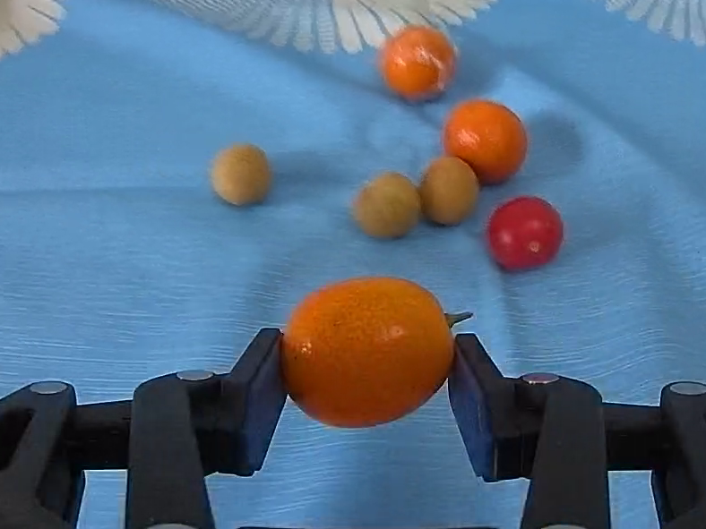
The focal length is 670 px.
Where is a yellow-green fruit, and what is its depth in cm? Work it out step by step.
Position in the image: (388, 206)
Edge pixels: (363, 232), (412, 183)
Apparent span = sqrt((412 - 363)**2 + (232 - 183)**2) = 69 px
Physical span ~ 2.7 cm
Depth = focal length * physical span / apparent span = 670 * 2.7 / 69 = 26.2 cm
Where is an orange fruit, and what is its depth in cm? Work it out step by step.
Position in the image: (483, 133)
Edge pixels: (452, 109), (520, 167)
Apparent span = sqrt((520 - 452)**2 + (167 - 109)**2) = 89 px
Physical span ~ 3.8 cm
Depth = focal length * physical span / apparent span = 670 * 3.8 / 89 = 28.6 cm
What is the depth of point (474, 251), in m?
0.261
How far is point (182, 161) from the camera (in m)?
0.303
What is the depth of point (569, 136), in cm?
30.3
